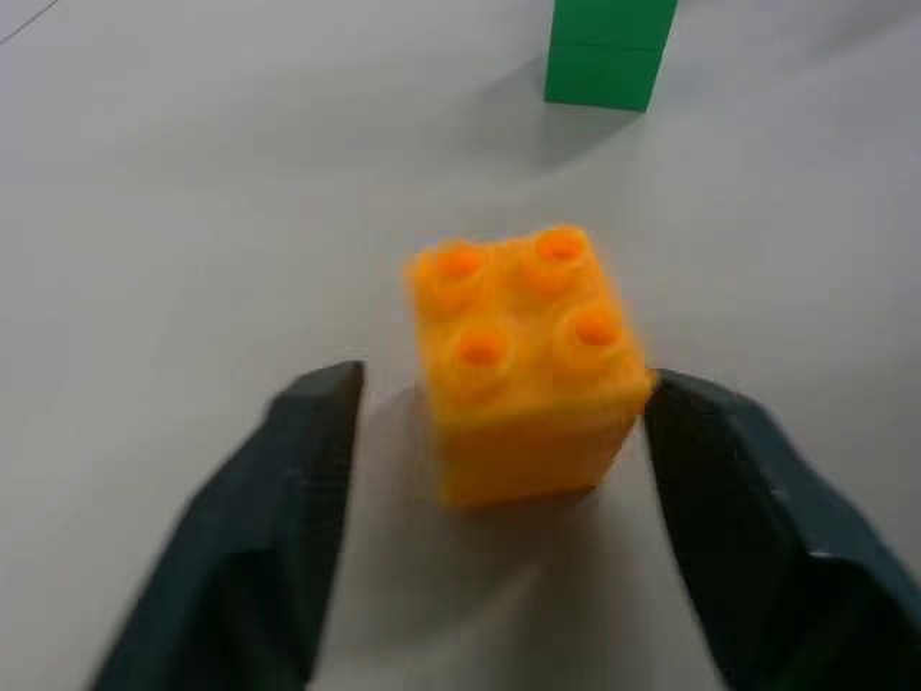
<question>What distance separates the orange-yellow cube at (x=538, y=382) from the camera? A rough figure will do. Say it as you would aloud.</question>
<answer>three inches</answer>
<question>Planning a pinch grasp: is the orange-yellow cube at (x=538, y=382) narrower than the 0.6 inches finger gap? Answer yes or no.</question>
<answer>no</answer>
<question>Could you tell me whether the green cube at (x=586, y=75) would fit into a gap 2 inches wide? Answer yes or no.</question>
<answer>yes</answer>
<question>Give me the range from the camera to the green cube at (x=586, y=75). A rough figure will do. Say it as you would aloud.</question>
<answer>seven inches</answer>
